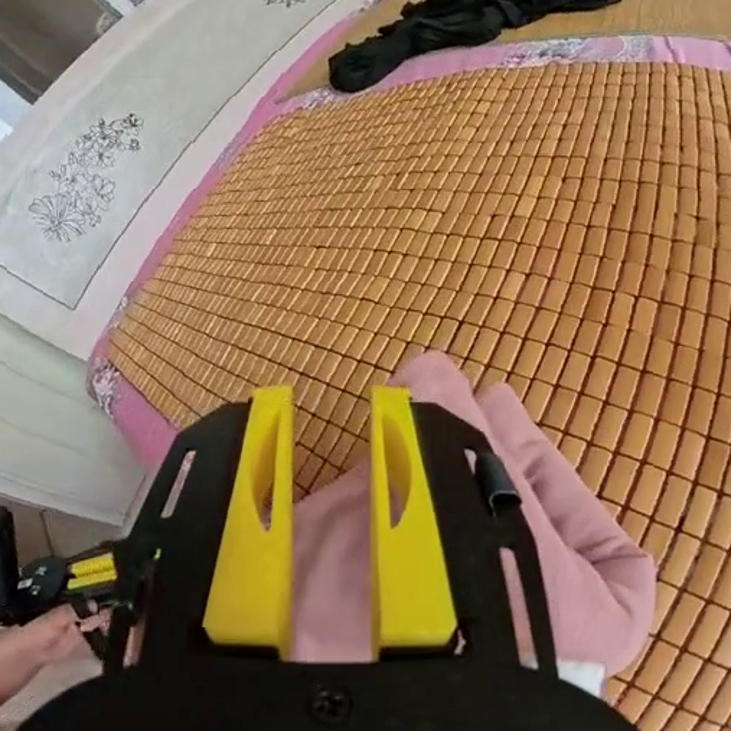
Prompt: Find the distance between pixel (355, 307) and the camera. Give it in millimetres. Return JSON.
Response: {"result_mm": 510}

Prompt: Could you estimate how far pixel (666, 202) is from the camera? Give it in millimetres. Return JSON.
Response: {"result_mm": 349}

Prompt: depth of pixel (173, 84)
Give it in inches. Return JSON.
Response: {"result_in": 36.2}

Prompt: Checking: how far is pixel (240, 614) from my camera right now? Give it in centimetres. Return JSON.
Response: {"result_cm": 5.7}

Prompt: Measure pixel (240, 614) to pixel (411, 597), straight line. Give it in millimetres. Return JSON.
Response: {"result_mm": 29}

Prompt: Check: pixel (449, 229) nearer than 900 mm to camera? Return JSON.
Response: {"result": true}

